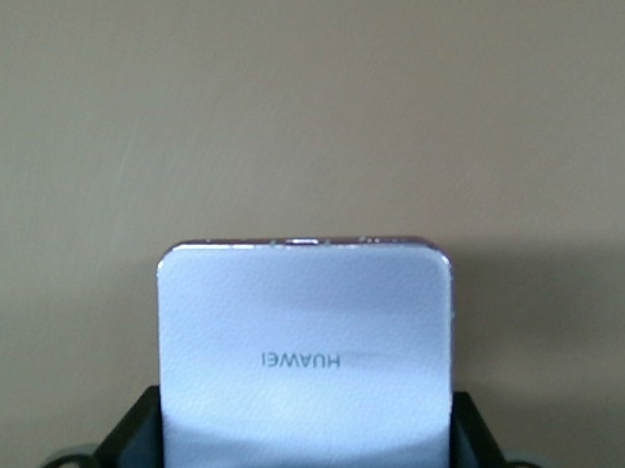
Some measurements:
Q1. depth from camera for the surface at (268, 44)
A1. 17.2 centimetres

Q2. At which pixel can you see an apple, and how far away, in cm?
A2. I can't answer that: there isn't an apple in the photo.

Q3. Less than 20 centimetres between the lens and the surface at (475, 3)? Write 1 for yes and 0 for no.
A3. 1

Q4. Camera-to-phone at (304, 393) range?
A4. 13.0 centimetres

